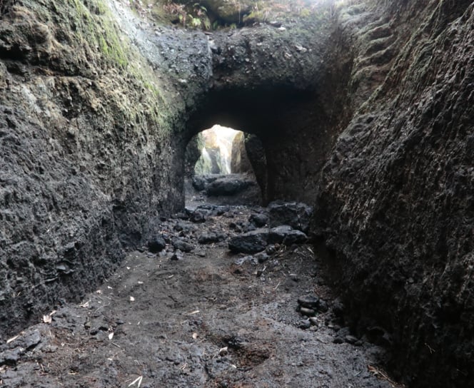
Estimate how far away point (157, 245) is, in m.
4.836
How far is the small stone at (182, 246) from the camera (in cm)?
507.8
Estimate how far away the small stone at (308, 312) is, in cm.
302.2
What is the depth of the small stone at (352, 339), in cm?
252.9
